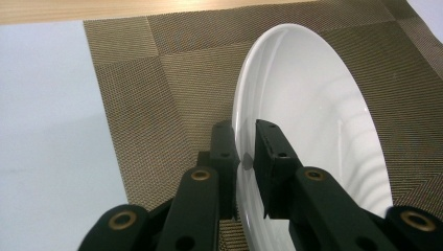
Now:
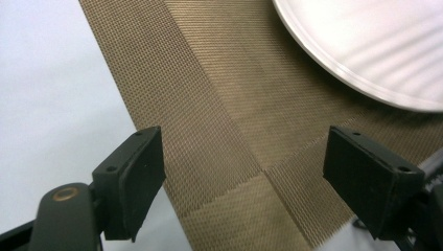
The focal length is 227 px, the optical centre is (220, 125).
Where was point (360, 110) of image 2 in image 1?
hidden
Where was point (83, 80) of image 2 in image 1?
[98, 188]
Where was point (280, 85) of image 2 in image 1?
hidden
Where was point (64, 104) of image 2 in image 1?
[80, 212]
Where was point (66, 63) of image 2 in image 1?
[86, 170]
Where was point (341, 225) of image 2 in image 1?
out of view
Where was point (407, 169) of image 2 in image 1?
on the gripper
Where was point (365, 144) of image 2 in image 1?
on the gripper
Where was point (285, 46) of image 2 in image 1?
hidden
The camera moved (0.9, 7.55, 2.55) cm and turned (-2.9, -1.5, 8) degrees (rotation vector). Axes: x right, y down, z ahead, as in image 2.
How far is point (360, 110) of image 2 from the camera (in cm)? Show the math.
In image 1: hidden, so can't triangulate
Depth by eye ≈ 16.4 cm
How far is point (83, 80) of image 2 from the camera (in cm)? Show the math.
In image 1: (98, 188)
Lens distortion: small
With the camera's turn undone = (98, 188) rotated by (2.9, 1.5, -8) degrees = (116, 191)
Disparity in y = 191 - 80 = 111 px
Pixels from centre = 191 - 125 = 66 px
Depth = (focal length * move down - pixels from centre * move ahead) / disparity = (227 * 7.55 - 66 * 2.55) / 111 = (1713.85 - 168.3) / 111 = 1545.55 / 111 = 13.9 cm
